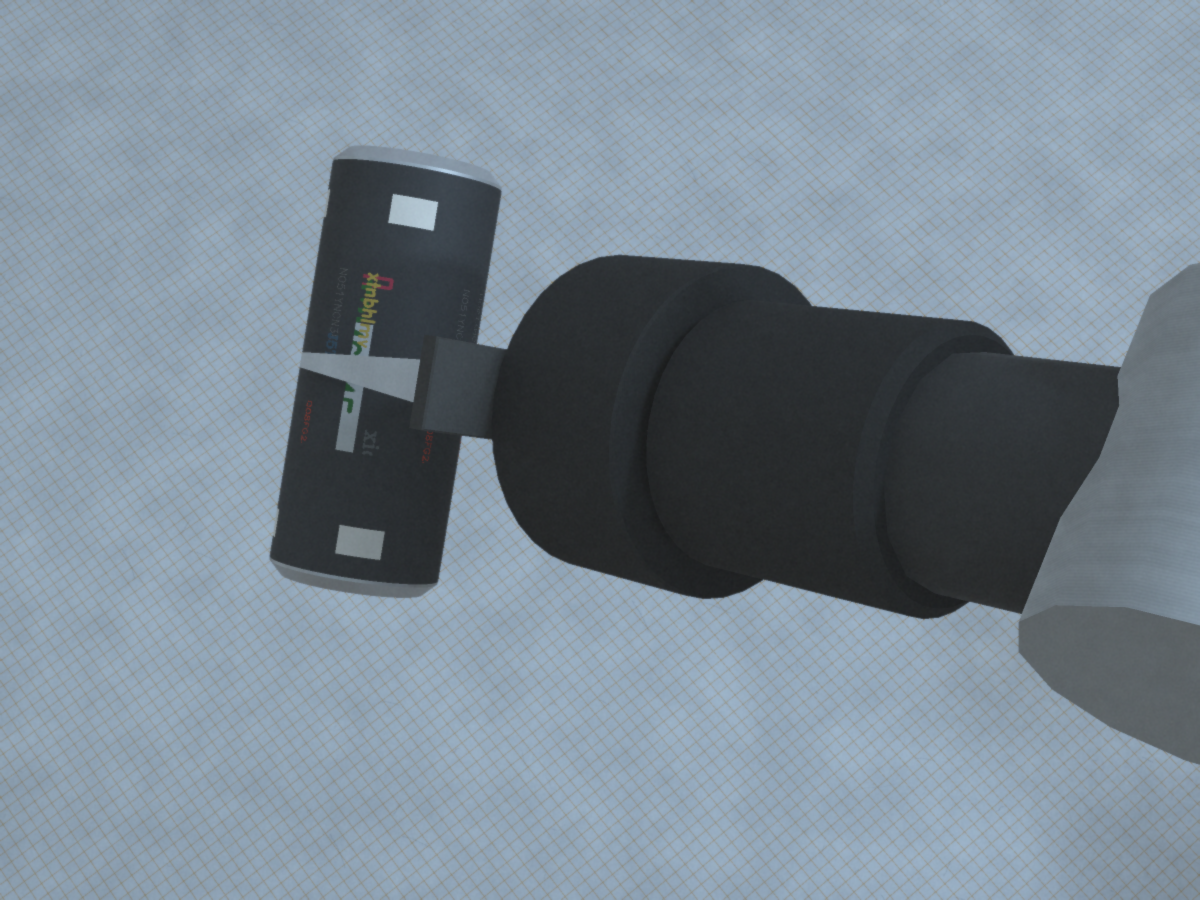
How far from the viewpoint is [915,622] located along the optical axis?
1.463 meters

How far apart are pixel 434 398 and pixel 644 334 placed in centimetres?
5.6

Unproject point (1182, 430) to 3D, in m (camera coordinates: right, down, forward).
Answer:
(0.105, -0.004, 0.307)

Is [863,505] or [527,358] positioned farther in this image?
[527,358]

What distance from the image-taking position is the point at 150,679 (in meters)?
1.458

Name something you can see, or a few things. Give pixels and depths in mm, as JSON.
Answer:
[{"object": "can", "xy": [381, 304], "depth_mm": 507}]

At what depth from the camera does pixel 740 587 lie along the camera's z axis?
43.6 cm

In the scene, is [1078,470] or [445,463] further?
[445,463]

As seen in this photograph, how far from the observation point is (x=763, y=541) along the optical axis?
1.259 feet

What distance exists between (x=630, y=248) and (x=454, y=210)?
110.9 cm

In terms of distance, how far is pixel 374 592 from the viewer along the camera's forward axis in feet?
1.687

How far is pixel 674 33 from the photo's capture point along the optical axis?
67.12 inches

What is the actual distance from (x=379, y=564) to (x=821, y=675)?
98.2cm

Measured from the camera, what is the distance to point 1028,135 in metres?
1.649

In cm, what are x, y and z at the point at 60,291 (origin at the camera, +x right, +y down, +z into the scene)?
(-50.9, -15.0, 160.7)

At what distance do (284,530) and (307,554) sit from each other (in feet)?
0.042

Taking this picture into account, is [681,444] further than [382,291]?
No

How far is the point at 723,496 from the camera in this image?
386mm
